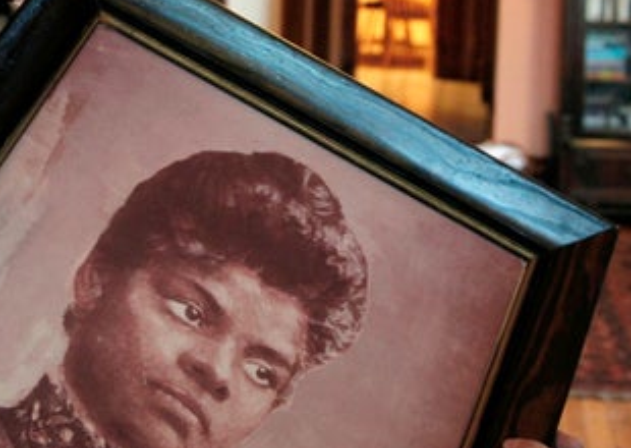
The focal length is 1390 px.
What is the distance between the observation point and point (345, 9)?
933cm

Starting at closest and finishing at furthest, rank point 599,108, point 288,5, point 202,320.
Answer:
point 202,320 → point 599,108 → point 288,5

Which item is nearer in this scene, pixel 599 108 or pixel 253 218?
pixel 253 218

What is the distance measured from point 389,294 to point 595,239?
16 centimetres

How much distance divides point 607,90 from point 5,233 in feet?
17.5

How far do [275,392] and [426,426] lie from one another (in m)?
0.10

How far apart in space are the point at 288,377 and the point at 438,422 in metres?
0.11

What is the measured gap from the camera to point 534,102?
21.0 ft

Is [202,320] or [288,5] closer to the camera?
[202,320]

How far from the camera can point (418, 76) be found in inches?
505

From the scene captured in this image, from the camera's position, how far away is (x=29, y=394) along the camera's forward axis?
91 cm

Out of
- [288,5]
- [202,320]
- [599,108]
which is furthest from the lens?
[288,5]

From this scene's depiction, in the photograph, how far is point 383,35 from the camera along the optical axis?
1381 centimetres

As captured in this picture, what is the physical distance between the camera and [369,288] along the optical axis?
3.23 feet

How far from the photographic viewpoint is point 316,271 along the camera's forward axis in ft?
3.23

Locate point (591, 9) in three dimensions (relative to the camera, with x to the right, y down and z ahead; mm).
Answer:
(1171, -918, 6017)

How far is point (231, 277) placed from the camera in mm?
969

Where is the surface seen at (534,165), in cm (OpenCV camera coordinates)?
(98, -27, 641)

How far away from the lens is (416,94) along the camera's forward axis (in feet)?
35.1

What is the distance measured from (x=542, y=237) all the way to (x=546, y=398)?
11 cm

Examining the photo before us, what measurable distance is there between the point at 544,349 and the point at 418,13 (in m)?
13.0

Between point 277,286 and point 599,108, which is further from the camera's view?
point 599,108

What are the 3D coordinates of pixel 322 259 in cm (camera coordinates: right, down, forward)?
(0, 2, 99)
